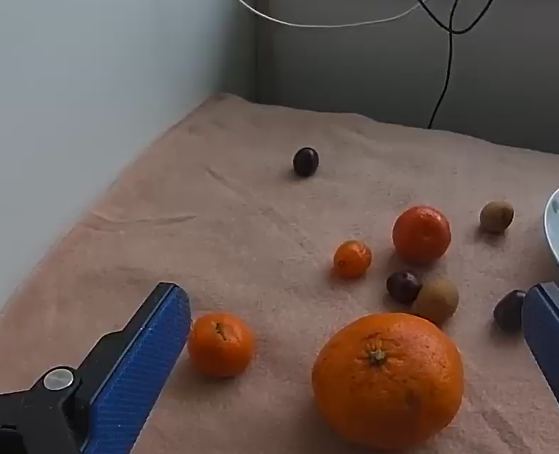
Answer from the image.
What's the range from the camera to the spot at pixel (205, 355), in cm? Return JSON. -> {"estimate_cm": 22.7}
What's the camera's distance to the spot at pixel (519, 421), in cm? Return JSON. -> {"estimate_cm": 19.9}
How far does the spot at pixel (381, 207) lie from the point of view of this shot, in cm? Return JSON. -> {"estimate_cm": 35.1}
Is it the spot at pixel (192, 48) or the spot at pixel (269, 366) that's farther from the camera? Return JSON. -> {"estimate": "spot at pixel (192, 48)"}
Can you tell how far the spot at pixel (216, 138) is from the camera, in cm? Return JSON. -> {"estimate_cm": 43.2}
